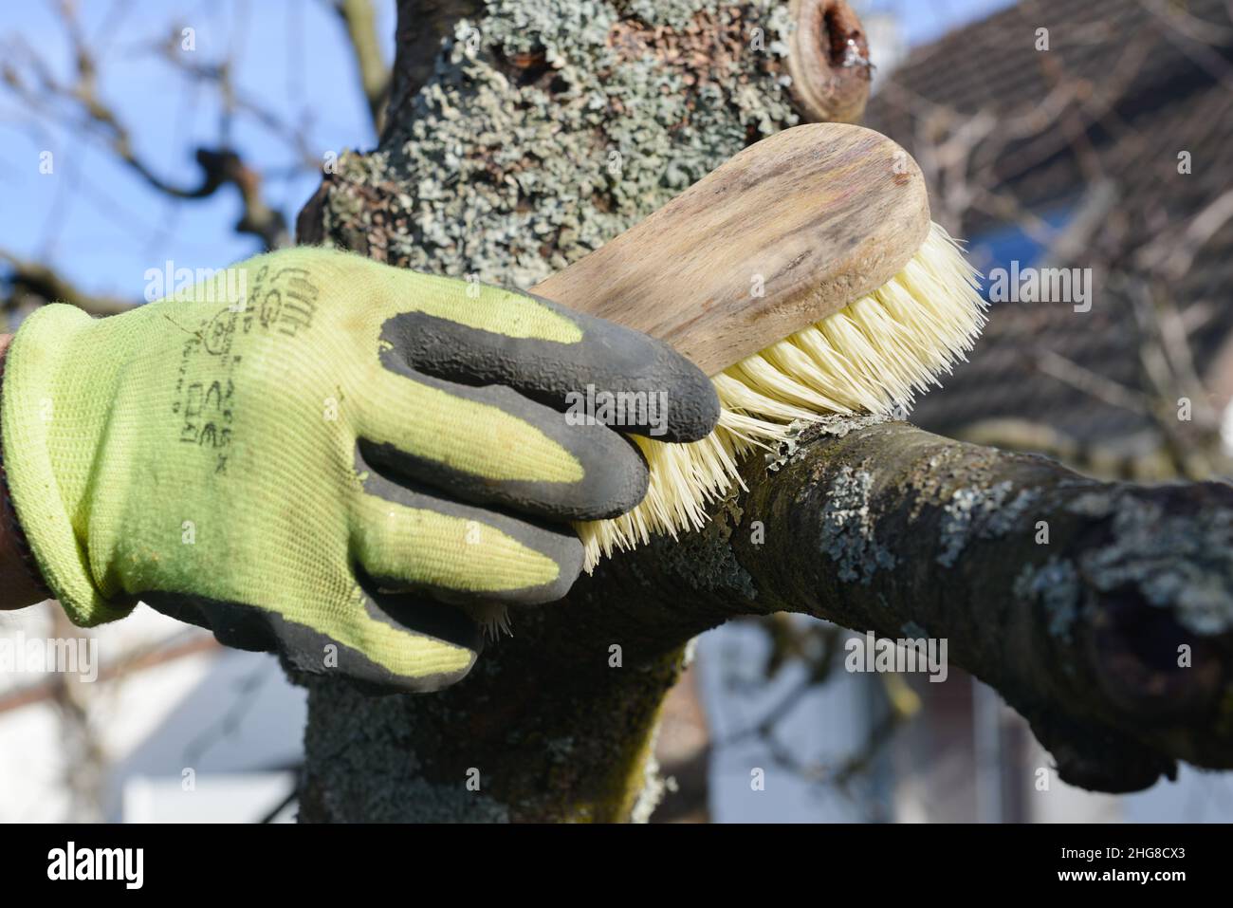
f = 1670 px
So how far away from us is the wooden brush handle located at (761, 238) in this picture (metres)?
0.43 metres
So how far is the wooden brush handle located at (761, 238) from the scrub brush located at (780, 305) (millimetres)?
18 millimetres
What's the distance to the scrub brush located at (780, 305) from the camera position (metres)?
0.43 metres
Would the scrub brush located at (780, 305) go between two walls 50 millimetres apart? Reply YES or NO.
NO
